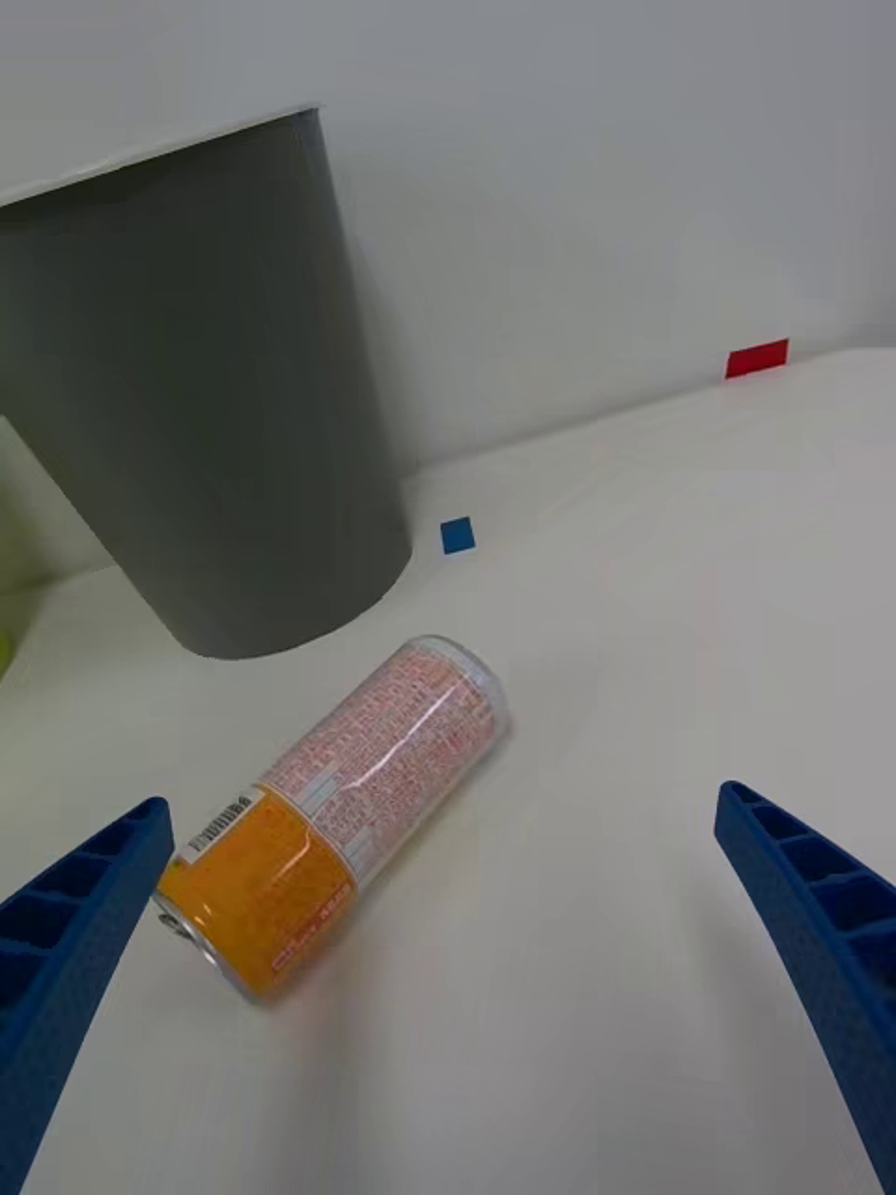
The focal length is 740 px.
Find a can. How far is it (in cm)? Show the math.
Location: (338, 813)
Endpoints: (204, 952), (472, 654)
Span in the image = √((472 - 204)² + (952 - 654)²) = 401 px
Physical span ≈ 13.2 cm
Distance from the camera = focal length × physical span / span in the image = 740 × 13.2 / 401 = 24.4 cm
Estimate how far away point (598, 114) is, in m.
0.42
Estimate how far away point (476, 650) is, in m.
0.35
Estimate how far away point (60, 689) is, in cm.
41.8
